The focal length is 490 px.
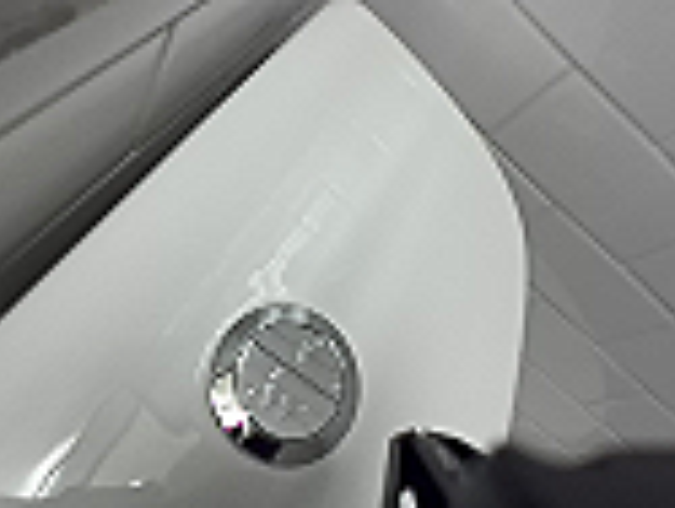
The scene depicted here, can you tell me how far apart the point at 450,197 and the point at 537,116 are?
0.120 meters

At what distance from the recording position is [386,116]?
288 mm

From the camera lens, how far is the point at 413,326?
0.243m

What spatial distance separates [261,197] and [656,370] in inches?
16.58

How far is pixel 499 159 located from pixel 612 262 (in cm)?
12.9

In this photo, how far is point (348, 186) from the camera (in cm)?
26.2

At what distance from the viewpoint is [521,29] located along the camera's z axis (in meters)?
0.317

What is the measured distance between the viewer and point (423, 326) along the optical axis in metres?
0.245

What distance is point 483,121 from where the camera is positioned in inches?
14.63

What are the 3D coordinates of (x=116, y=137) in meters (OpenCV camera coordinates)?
(-0.103, -0.054, 0.227)

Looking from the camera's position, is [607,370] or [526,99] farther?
[607,370]

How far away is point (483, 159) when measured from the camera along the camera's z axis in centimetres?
31.0

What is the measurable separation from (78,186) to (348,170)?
5.28 inches

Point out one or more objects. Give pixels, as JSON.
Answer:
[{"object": "flush button", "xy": [283, 381]}]

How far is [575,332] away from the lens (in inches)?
18.29

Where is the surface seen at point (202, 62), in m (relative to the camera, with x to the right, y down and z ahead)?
(-0.071, -0.100, 0.255)

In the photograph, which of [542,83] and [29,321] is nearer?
[29,321]
